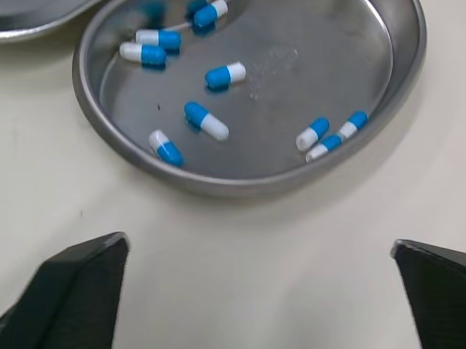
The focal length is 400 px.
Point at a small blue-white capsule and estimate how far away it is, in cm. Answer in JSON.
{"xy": [150, 55], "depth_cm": 18.0}
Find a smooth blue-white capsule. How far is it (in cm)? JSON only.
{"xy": [220, 77], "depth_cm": 18.6}
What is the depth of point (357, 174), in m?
0.184
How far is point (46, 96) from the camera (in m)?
0.172
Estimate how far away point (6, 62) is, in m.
0.173
